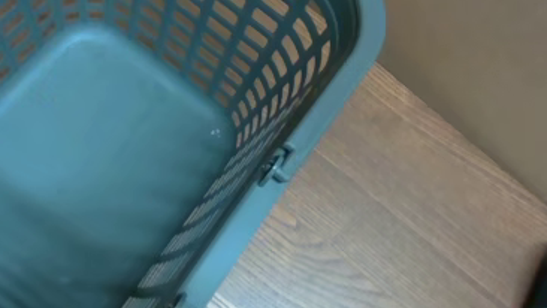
Q1. Estimate the camera's range to the surface at (314, 280).
A1. Approximately 21.8 inches.

Q2. Determine the distance from the surface at (124, 241) to the surface at (184, 217).
A2. That's roughly 2.6 inches.

Q3. Determine the distance from the surface at (183, 3) to the surface at (79, 29).
A3. Just about 5.6 inches.

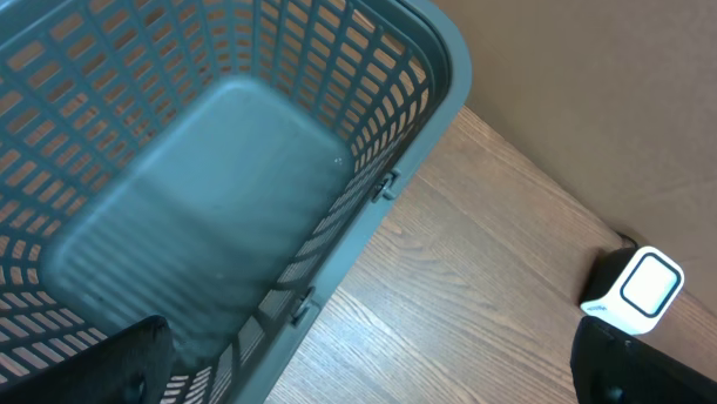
Q4. Estimate the camera's range to the surface at (353, 100).
A4. Approximately 18.2 inches.

Q5. Determine the distance from the surface at (664, 304) to the surface at (85, 49).
A5. That's roughly 30.8 inches.

Q6. Determine the distance from the surface at (627, 200) to the surface at (423, 358).
A6. Just about 16.4 inches.

